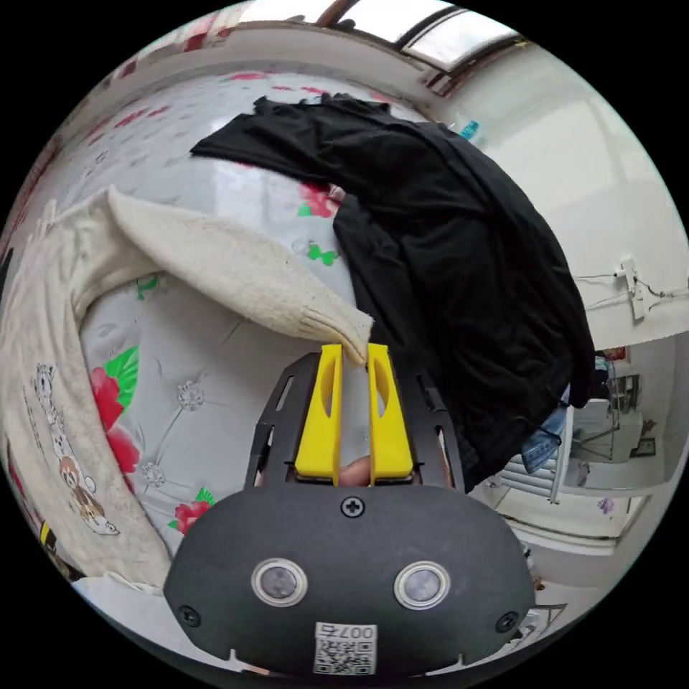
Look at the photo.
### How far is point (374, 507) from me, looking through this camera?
4.4 cm

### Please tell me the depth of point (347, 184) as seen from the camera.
35.2 cm

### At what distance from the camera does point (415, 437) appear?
6.7 cm

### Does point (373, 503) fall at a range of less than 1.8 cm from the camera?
no

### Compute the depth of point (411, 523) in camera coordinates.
3.9 cm

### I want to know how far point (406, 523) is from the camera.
3.9 cm

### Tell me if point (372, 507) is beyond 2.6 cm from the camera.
yes

